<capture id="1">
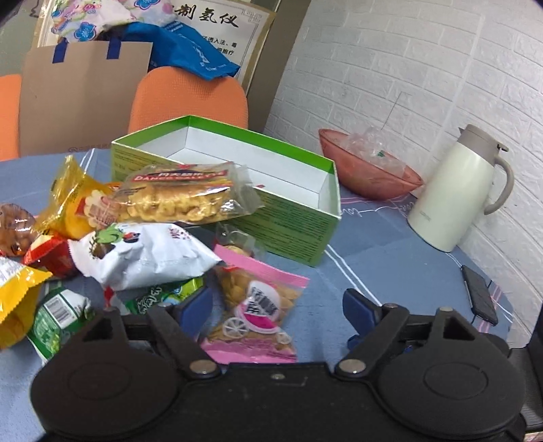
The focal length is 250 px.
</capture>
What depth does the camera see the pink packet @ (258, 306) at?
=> 15.5 cm
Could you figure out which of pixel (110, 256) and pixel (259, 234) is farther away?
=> Pixel (259, 234)
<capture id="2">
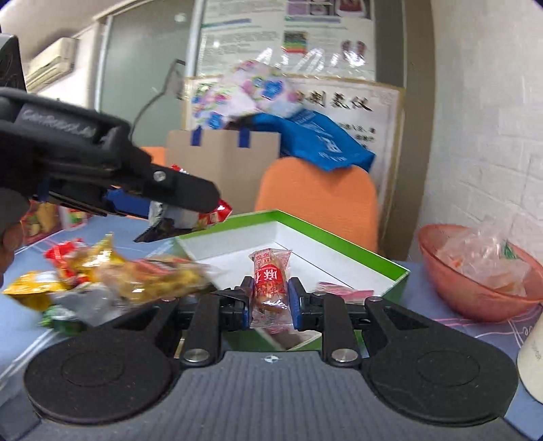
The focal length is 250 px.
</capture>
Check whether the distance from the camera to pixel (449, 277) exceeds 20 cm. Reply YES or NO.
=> YES
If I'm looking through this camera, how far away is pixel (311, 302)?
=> 9.8 cm
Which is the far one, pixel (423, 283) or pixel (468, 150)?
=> Pixel (468, 150)
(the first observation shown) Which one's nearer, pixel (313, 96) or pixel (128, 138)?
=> Pixel (128, 138)
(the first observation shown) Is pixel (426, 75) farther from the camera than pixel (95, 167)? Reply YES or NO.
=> YES
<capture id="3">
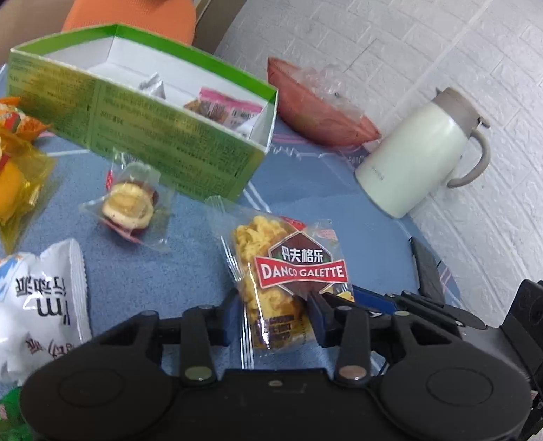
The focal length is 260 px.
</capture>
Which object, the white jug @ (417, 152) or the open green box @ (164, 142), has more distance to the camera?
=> The white jug
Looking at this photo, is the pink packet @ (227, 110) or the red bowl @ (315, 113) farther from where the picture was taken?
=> The red bowl
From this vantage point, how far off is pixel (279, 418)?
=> 4.3 cm
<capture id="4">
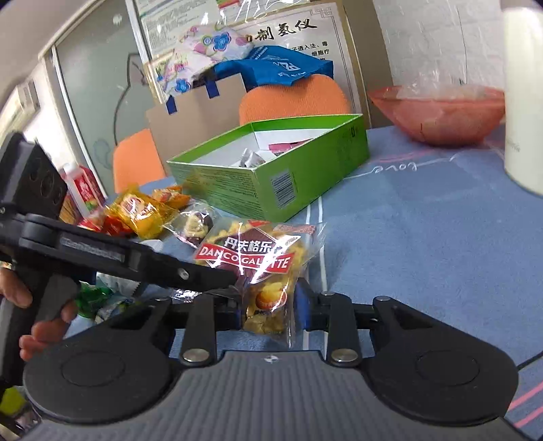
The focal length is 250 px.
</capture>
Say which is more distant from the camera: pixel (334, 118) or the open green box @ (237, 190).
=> Pixel (334, 118)
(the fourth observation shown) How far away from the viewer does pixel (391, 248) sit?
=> 18.4 cm
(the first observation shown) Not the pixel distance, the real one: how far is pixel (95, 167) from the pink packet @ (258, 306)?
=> 32.9 cm
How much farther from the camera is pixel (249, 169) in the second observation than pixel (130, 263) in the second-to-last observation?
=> 67.4 cm
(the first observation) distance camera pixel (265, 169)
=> 43.0 cm
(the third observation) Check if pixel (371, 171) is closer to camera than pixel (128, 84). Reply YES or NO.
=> NO
